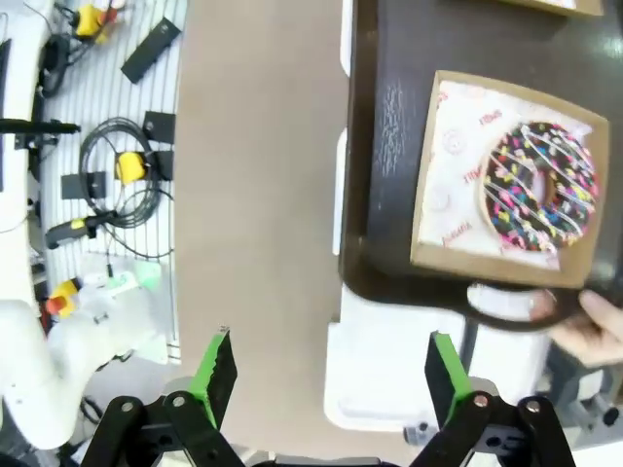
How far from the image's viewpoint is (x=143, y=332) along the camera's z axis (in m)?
0.675

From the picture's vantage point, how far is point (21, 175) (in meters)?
0.651

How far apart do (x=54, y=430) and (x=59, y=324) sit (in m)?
0.190

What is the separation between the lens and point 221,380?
0.382 ft

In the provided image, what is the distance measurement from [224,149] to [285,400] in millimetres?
408

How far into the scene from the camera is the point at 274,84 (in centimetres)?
45.4

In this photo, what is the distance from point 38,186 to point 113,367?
1365mm

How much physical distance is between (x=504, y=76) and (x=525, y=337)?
396 mm

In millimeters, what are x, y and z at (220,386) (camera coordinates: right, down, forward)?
(-32, 50, 113)

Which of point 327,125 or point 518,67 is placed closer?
point 518,67

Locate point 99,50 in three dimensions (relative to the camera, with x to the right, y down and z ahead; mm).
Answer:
(-495, -448, 632)

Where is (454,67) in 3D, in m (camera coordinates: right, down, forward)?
(0.101, -0.124, 0.217)

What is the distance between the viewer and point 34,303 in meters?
0.706

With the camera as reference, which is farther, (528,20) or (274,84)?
(274,84)

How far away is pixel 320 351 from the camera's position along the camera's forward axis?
519 millimetres

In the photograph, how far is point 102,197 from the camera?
0.685 meters

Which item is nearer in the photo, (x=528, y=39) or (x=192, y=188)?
(x=528, y=39)

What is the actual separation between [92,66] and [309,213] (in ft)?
2.128

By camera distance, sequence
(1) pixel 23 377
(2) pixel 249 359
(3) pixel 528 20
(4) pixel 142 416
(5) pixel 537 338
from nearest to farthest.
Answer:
(4) pixel 142 416 → (3) pixel 528 20 → (1) pixel 23 377 → (5) pixel 537 338 → (2) pixel 249 359

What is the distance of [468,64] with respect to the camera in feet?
0.700

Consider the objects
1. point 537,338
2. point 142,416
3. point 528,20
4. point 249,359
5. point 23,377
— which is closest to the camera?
point 142,416

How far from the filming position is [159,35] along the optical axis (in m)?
0.590

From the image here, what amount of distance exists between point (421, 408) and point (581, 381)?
926 millimetres
